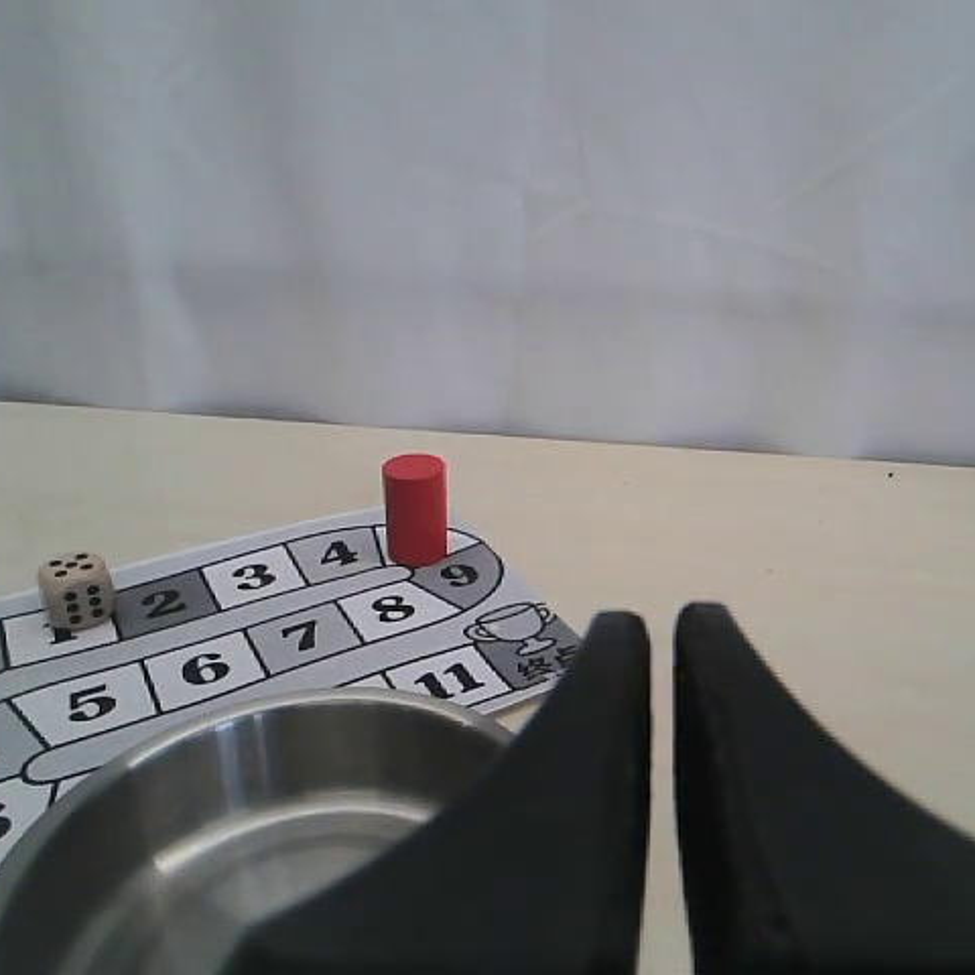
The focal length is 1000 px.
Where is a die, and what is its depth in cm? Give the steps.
Pixel: (76, 590)
Edge pixels: (67, 554), (86, 629)
Size in the image = √((86 − 67)² + (629 − 554)²) = 77 px
Real size ≈ 3.8 cm
Depth = focal length × real size / size in the image = 1000 × 3.8 / 77 = 49.4 cm
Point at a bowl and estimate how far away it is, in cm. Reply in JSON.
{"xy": [281, 705], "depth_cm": 38.5}
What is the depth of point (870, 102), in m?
0.619
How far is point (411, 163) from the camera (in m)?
0.653
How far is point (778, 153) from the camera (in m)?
0.636
